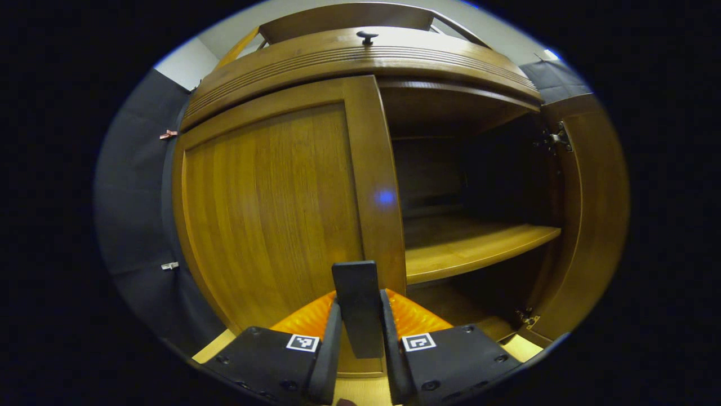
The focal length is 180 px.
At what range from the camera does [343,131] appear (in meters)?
0.120

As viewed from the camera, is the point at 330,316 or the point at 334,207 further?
the point at 334,207

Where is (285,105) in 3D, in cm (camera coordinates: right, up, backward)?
(-6.0, 9.1, -11.6)

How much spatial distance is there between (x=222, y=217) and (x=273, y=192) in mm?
64

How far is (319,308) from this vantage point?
3.86 inches

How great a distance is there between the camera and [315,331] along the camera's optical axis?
0.072 metres

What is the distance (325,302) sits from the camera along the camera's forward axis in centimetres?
10.5

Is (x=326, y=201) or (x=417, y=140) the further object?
(x=417, y=140)

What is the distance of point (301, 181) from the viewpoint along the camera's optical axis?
0.406ft

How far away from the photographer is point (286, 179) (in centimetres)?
12.4

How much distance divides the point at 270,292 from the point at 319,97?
0.629 ft

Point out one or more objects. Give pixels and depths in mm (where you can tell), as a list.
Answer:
- shoe cabinet [360,56]
- inner shelf [479,246]: 198 mm

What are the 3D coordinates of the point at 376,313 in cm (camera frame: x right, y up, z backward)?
(1.1, -8.1, -9.9)

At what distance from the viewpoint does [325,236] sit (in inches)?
4.95

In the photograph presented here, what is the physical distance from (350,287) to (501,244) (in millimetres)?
212

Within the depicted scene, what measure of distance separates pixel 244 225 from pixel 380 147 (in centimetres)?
12.8

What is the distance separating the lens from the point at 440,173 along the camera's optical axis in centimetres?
47.9
